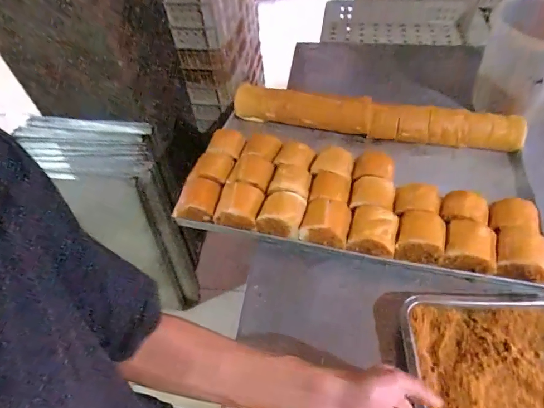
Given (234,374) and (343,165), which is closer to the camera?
(234,374)

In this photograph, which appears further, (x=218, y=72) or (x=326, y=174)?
(x=218, y=72)

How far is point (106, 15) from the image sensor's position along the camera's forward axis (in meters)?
1.069

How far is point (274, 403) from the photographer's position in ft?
1.233

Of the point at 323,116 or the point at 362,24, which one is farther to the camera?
the point at 362,24

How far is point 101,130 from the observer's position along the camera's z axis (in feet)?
3.915

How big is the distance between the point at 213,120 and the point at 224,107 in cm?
8.8

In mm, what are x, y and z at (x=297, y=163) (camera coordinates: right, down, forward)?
(57, -87, 766)

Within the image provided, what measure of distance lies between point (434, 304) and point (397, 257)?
101 millimetres

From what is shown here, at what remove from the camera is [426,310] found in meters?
0.576

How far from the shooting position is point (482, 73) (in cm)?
101.2

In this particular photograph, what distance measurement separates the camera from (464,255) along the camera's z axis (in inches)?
23.40

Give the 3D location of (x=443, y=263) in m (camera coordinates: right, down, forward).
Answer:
(0.303, 0.105, 0.614)

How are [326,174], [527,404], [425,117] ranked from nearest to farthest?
1. [527,404]
2. [326,174]
3. [425,117]

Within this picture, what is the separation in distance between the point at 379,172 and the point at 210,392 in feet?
1.648

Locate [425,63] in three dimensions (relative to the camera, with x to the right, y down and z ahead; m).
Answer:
(0.510, -0.468, 1.161)

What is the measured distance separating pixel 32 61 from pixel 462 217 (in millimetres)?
1316

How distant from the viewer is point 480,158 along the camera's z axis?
0.847 meters

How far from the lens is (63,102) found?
4.191ft

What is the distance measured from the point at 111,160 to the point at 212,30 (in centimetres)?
66.1

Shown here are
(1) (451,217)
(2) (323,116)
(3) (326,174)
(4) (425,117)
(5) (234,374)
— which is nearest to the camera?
(5) (234,374)

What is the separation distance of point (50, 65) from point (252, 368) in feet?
3.978

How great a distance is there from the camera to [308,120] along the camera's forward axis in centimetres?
93.2
